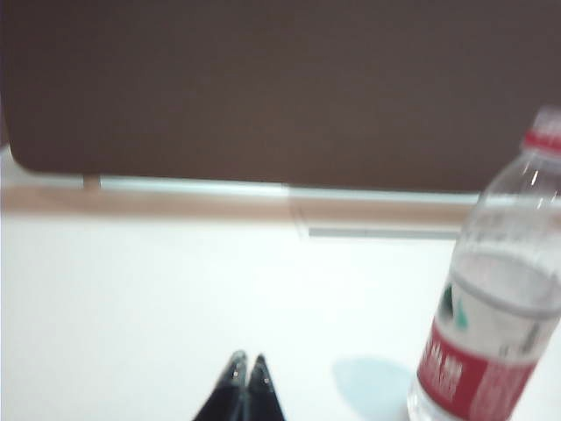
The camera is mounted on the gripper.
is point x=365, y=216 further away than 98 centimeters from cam nope
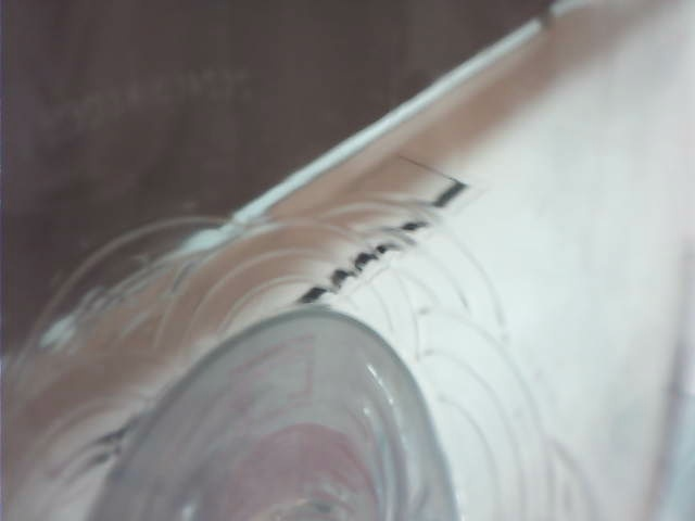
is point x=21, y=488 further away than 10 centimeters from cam yep
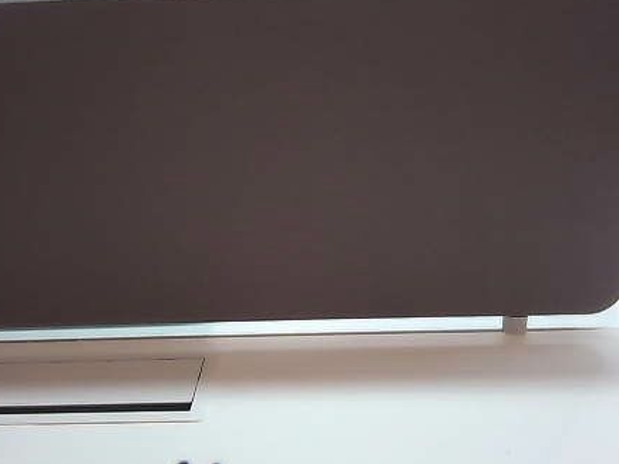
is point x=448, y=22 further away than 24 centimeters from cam yep
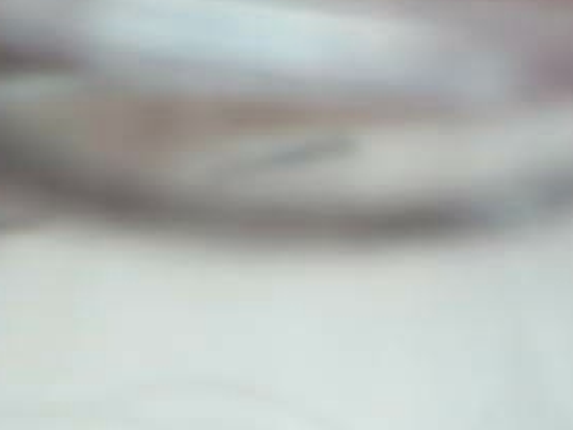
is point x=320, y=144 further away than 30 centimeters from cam yep
